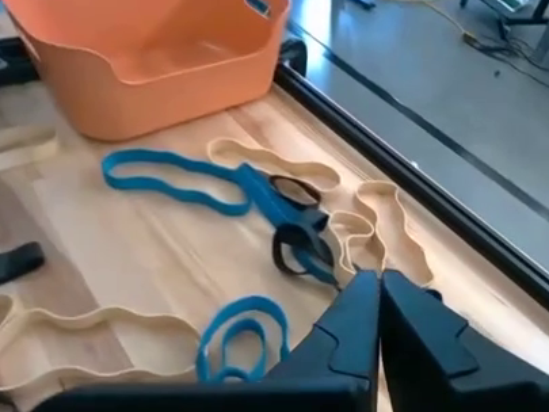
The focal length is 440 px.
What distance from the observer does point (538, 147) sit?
2108mm

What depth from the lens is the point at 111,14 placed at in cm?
57.8

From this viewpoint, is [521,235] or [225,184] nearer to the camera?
[225,184]

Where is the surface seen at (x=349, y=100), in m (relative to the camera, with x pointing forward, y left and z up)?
(2.273, -0.393, 0.548)

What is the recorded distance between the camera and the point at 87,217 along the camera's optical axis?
42.9 cm

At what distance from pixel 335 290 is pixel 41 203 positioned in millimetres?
281

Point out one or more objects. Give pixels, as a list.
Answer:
- blue band [178, 187]

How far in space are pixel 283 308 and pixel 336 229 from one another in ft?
0.299

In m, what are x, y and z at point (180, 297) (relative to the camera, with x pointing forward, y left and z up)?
(0.375, 0.075, -0.075)

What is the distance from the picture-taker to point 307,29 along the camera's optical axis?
9.236 ft

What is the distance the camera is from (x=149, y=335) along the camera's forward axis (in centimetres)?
35.0

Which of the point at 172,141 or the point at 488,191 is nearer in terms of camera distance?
the point at 172,141

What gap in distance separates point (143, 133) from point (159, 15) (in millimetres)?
200

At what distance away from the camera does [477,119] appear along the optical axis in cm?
223.3

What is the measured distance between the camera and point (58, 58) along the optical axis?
421 mm

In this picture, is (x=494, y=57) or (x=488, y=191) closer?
(x=488, y=191)

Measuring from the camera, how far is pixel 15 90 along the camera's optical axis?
1.835 feet

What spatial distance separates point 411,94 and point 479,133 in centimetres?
44.1
